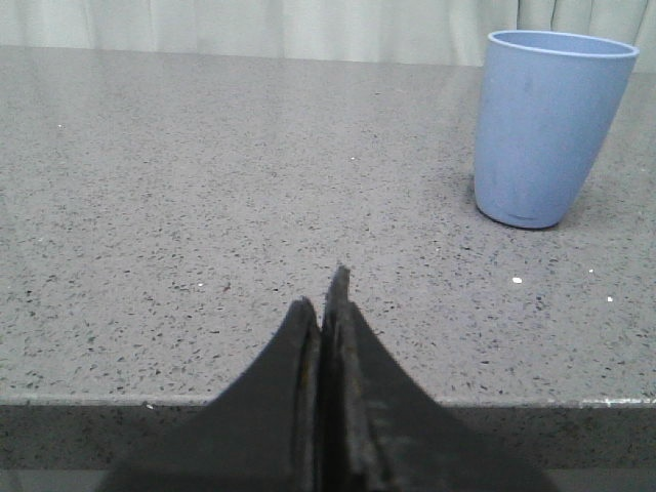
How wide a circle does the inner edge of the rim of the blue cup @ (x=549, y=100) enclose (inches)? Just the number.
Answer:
3
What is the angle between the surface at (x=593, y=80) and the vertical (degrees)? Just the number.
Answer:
5
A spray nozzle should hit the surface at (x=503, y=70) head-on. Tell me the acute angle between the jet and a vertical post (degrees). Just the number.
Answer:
86
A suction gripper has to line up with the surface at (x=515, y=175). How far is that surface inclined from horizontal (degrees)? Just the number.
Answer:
78
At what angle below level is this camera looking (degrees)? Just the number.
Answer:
31
